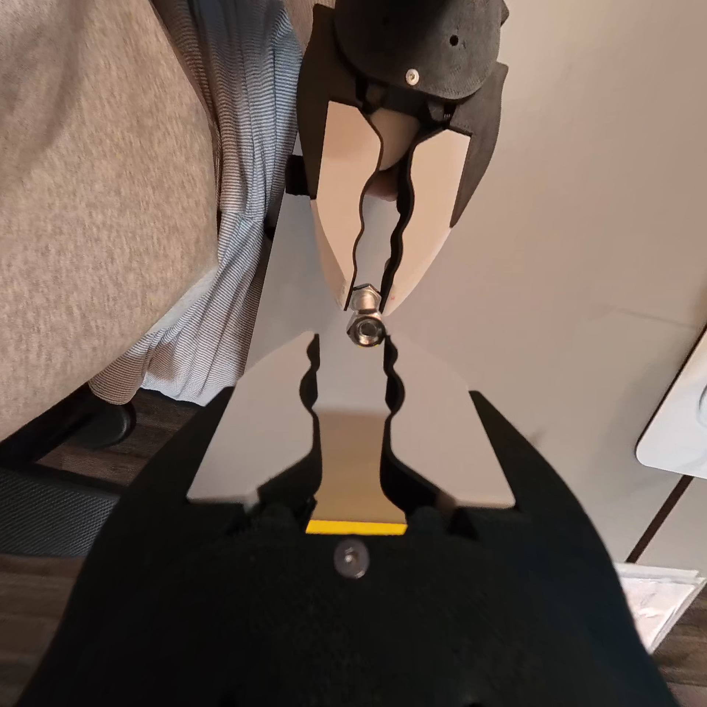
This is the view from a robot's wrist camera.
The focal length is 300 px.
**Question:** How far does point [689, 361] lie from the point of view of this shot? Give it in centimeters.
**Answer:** I'd estimate 34.2 centimeters.

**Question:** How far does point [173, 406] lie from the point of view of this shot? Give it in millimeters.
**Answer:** Its depth is about 1082 millimeters.

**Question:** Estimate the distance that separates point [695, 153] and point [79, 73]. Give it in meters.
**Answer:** Best guess: 0.499 meters.

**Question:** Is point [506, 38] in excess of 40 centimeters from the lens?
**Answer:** no

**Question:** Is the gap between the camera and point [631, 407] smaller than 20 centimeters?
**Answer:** no

